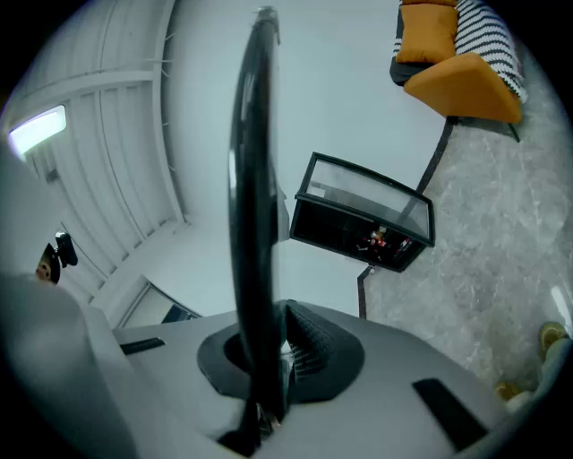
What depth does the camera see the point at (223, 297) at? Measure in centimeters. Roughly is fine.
The camera is 122 cm from the point at (223, 297).
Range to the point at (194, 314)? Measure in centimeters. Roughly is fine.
It's about 107 cm away.
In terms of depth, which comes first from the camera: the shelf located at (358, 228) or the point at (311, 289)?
The shelf located at (358, 228) is closest.
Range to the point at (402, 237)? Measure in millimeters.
The point at (402, 237) sits about 894 mm away.
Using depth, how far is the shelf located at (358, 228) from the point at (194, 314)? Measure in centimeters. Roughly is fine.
That's roughly 178 cm.
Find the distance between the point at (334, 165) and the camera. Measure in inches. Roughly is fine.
Its depth is about 34 in.
